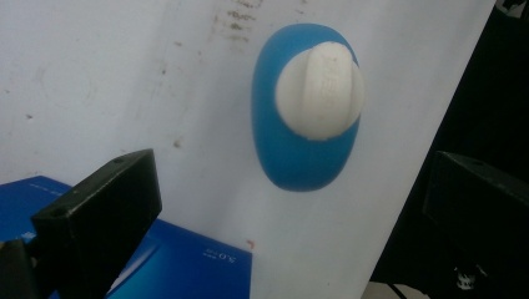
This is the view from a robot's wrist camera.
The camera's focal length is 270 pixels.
The white cap located at (320, 82) — how wide is it in reality, in mm? No need to be exact.

about 31 mm

What's nearer the camera in this picture, the blue box located at (184, 265) or the white cap located at (320, 82)?

the white cap

